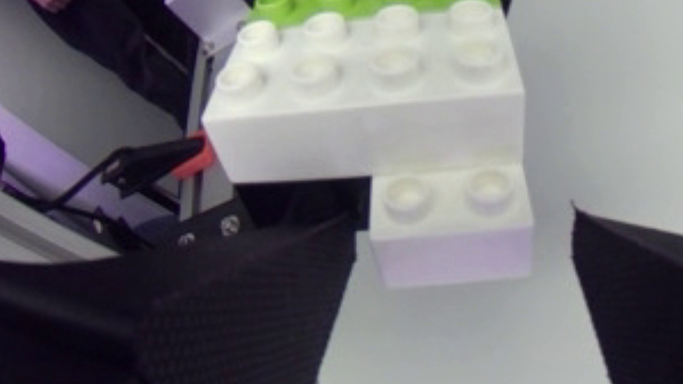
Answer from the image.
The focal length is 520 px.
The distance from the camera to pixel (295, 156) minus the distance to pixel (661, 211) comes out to -5 inches.
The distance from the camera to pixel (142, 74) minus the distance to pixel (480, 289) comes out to 38 inches.
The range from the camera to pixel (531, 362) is 9 inches.
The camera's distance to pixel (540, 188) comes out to 10 inches.
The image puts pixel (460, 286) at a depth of 11 inches.
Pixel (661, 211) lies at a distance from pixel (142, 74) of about 48 inches.
